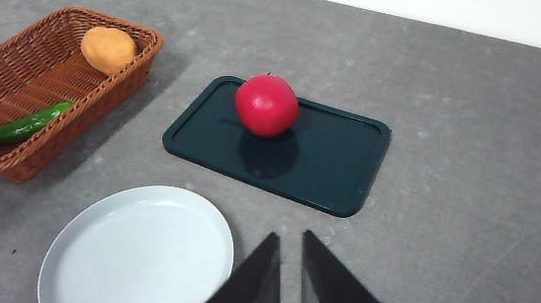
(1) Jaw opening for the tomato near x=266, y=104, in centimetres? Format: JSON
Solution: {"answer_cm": 7.4}
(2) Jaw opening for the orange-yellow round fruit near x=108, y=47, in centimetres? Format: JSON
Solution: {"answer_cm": 7.1}
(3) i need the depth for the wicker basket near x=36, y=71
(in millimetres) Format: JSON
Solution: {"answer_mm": 647}
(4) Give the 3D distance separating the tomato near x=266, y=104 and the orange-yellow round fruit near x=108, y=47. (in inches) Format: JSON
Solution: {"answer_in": 9.6}
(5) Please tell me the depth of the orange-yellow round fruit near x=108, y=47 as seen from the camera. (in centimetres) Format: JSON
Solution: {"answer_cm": 60.3}
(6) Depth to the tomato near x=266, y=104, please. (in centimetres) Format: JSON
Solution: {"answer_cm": 52.8}
